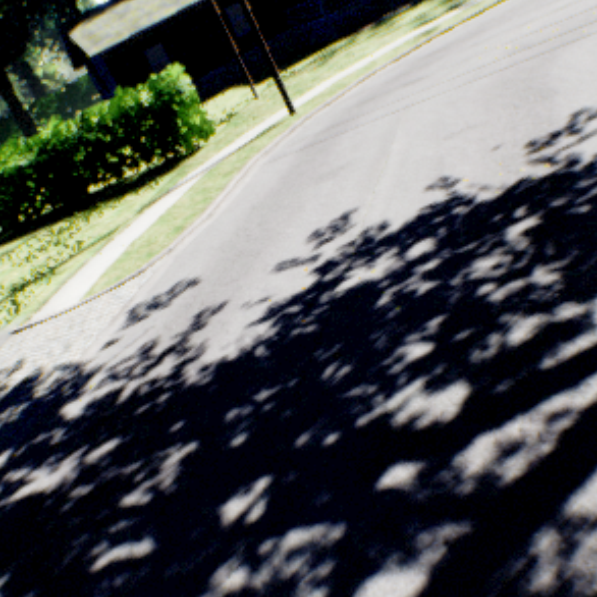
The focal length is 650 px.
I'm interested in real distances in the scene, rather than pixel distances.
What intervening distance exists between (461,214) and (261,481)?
15.9ft

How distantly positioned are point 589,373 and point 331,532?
2469 millimetres

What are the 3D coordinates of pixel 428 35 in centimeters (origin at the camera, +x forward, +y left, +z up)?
(2122, -419, 848)

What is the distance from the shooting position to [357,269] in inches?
352

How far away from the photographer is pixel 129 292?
490 inches

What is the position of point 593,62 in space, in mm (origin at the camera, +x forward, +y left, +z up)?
(11989, -5343, 4281)

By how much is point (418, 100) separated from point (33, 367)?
10.1 m

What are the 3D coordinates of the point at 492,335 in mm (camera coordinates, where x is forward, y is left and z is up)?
(6393, -1878, -359)

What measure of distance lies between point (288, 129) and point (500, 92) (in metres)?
7.03

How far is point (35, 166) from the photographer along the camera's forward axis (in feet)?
79.2

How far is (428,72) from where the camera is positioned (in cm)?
1717

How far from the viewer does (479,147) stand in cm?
1089

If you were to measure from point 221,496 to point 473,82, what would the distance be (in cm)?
1152

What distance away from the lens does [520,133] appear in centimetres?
1064

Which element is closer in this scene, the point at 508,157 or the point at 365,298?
the point at 365,298

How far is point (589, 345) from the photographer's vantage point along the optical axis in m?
5.68

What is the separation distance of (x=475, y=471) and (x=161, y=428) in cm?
392

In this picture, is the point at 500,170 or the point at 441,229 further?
the point at 500,170

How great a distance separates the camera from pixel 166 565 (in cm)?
559

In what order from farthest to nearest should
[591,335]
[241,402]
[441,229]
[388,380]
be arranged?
[441,229] → [241,402] → [388,380] → [591,335]

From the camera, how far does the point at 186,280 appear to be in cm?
1163

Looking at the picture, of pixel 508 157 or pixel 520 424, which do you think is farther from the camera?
pixel 508 157

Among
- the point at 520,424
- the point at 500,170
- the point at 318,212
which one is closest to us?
the point at 520,424
